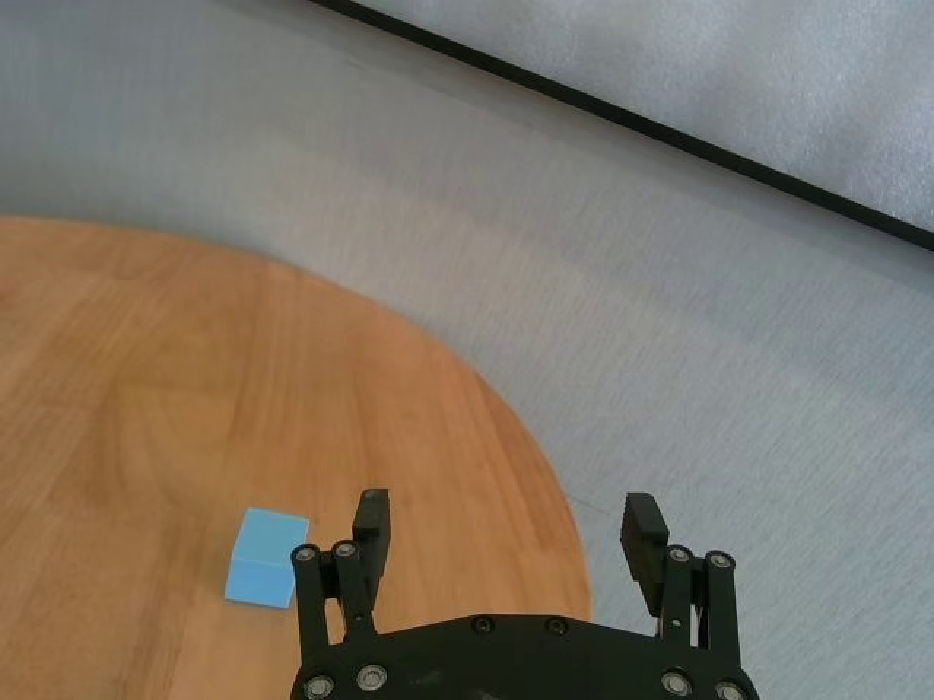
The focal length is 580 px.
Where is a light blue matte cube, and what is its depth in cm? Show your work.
Position in the image: (260, 576)
Endpoints: (255, 603), (277, 513)
Size in pixels = √((277 - 255)² + (603 - 513)²) = 93 px
Real size ≈ 4.1 cm
Depth = focal length × real size / size in pixels = 580 × 4.1 / 93 = 25.6 cm
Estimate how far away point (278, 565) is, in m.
0.256
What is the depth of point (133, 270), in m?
0.479
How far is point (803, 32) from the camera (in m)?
0.389
